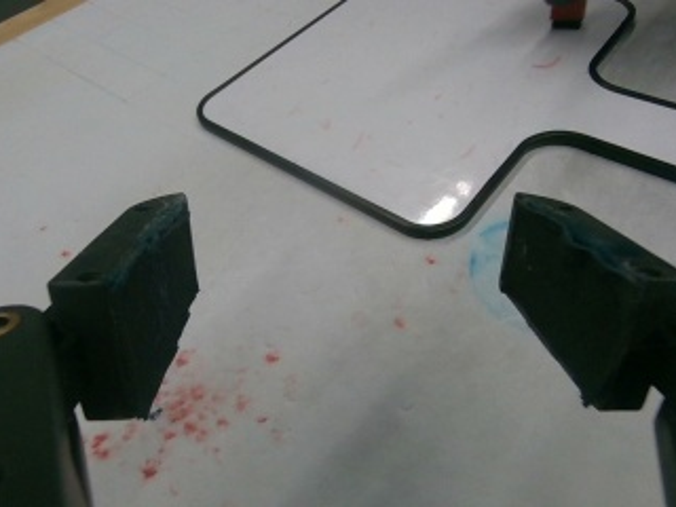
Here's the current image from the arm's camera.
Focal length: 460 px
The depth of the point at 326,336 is 0.161 m.
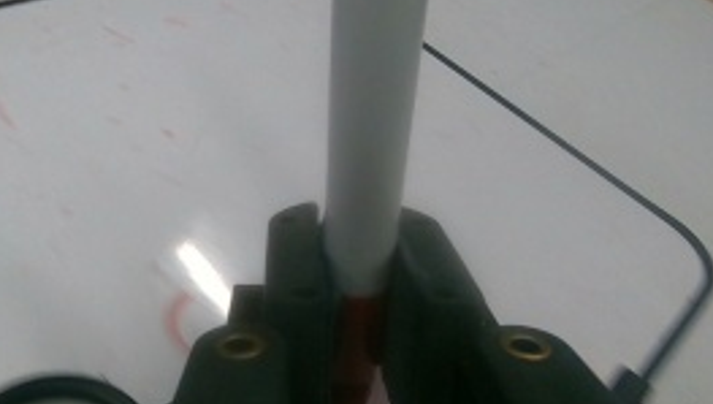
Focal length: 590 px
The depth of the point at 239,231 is 0.143 m.
